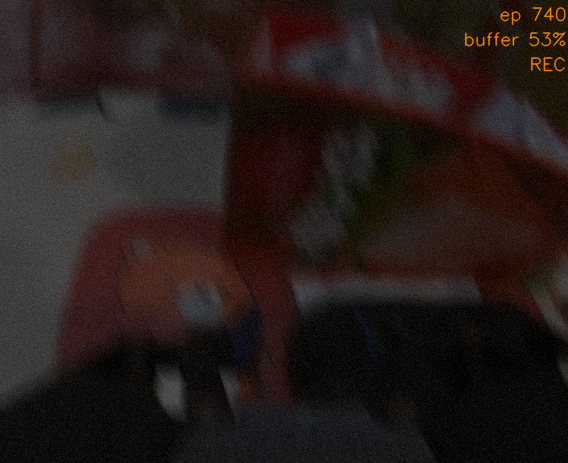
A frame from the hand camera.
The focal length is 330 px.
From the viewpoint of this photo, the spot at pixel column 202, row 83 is 20.4 inches away.
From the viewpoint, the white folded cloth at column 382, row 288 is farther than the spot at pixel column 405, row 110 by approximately 3.1 inches.
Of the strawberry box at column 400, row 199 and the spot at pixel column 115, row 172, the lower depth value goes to the strawberry box at column 400, row 199.
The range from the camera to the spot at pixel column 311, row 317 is 7.4 inches.
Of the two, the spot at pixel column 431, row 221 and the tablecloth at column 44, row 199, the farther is the tablecloth at column 44, row 199.
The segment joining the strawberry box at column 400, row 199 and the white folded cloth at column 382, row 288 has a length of 2.8 inches.
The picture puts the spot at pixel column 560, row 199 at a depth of 6.7 inches.
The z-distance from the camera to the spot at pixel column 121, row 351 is 3.2 inches.
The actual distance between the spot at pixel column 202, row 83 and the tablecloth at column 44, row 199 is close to 14.7 inches.
